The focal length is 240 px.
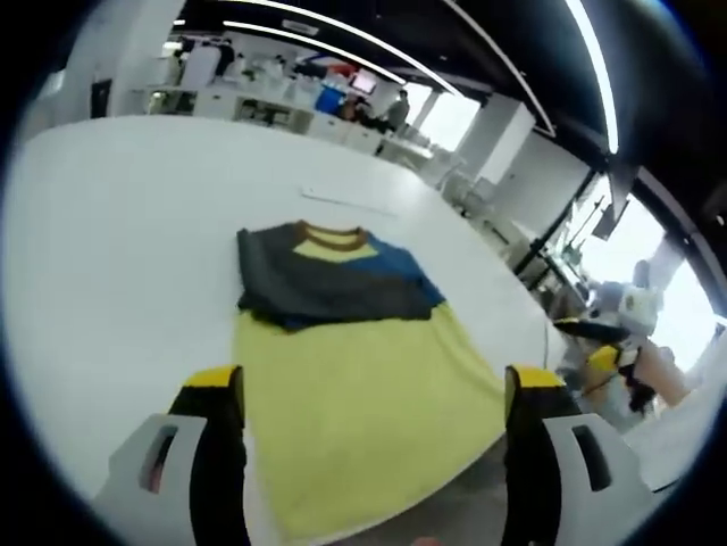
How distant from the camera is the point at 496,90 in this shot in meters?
3.431

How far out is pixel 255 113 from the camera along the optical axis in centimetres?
344.3

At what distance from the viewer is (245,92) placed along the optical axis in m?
1.532

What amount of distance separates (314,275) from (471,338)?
0.292 meters

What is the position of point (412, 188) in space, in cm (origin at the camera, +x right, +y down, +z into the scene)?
(17.2, -34.1, 99.6)

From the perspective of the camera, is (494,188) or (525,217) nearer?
(494,188)

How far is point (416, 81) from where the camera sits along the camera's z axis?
248.85 inches

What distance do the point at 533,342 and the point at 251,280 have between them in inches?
24.29

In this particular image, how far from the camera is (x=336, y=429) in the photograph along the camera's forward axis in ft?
0.631

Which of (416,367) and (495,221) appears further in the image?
(495,221)

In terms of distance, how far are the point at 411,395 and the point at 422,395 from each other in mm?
15

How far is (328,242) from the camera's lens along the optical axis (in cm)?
41.2

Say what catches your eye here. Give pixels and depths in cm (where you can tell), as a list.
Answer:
- garment (341, 375): 24.1 cm
- white table (114, 250)

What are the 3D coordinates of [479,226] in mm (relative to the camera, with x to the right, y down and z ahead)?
(2260, -853, 4716)

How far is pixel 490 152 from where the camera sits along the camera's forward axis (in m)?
3.599

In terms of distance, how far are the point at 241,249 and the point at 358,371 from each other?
0.219m

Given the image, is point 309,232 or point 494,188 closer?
point 309,232

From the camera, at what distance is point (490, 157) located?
11.910 feet
